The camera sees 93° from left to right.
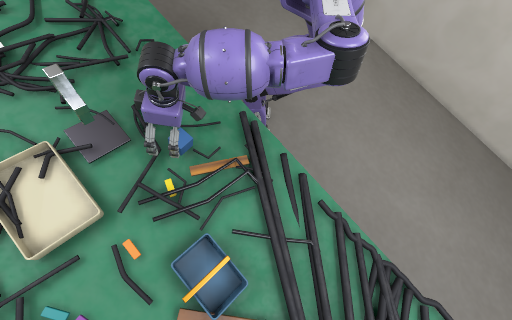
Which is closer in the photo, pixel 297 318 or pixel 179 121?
pixel 179 121

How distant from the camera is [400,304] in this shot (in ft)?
2.341

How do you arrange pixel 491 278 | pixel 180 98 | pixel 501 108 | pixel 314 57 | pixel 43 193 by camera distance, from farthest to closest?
pixel 501 108 → pixel 491 278 → pixel 43 193 → pixel 180 98 → pixel 314 57

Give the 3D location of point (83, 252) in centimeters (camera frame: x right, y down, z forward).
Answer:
(-40.5, 21.7, 56.9)

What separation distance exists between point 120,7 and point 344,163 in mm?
1573

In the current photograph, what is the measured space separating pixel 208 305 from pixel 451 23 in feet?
8.660

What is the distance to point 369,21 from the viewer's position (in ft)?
7.866

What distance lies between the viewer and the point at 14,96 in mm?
664

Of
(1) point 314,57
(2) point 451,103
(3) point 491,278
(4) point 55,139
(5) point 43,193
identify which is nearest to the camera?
(1) point 314,57

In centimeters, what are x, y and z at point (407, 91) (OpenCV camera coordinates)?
(143.6, -64.9, 229.8)

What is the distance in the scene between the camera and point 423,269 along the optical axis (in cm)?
162.0

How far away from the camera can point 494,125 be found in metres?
2.152

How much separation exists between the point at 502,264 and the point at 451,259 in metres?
0.472

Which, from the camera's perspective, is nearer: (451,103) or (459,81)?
(459,81)

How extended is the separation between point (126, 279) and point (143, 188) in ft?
0.697

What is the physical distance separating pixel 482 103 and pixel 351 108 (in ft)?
3.912

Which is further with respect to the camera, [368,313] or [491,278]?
[491,278]

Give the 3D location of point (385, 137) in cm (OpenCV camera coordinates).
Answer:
(106.6, -18.5, 199.6)

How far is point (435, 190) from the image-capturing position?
1913 millimetres

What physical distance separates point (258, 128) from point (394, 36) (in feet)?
7.471

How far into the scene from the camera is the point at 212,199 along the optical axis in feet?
2.195

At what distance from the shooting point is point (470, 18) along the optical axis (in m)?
1.877

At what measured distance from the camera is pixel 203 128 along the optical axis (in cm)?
77.2
